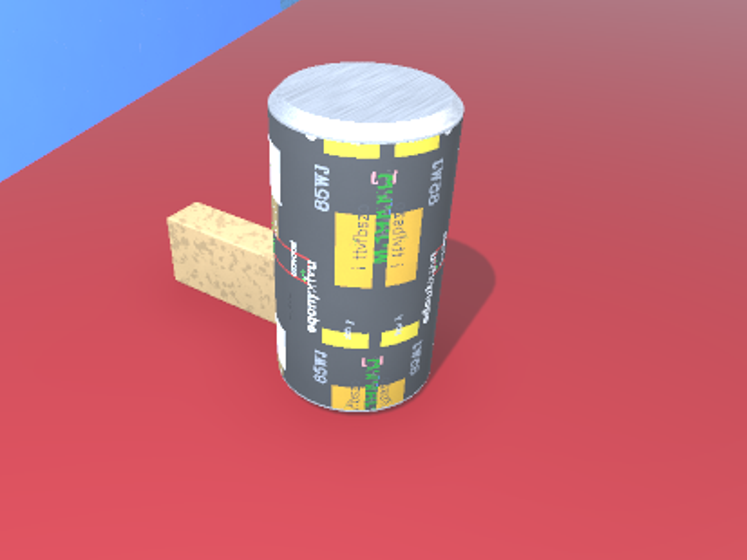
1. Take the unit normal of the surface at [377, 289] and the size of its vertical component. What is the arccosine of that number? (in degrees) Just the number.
90
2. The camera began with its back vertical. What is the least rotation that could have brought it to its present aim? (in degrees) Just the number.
34
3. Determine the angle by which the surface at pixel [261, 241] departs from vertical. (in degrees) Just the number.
89
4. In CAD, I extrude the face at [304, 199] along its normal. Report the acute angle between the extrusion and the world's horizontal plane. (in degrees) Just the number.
0
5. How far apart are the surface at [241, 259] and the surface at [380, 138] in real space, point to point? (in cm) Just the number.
13
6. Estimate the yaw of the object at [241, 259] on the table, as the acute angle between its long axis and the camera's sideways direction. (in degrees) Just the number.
31
